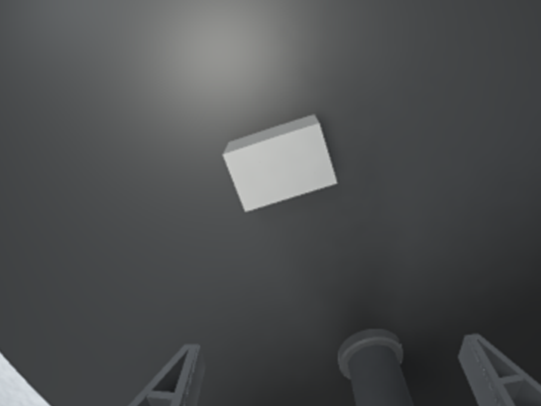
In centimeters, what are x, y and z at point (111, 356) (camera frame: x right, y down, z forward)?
(-23.7, 22.4, 52.2)

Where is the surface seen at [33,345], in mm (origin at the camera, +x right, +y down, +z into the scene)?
(-382, 223, 524)

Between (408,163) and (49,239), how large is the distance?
0.440m

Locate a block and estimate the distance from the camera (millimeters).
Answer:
(279, 163), 359 millimeters

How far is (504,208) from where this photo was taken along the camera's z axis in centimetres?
42.3

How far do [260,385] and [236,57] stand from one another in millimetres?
445

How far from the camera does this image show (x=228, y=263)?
45.5cm

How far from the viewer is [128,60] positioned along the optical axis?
366 millimetres

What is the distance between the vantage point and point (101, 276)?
466 millimetres

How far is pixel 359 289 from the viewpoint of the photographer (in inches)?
18.42

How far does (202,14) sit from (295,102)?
129mm

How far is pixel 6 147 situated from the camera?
15.80 inches

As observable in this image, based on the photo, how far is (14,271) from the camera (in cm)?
46.9

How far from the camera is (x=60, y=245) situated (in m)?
0.450

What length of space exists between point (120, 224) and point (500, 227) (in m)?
0.460
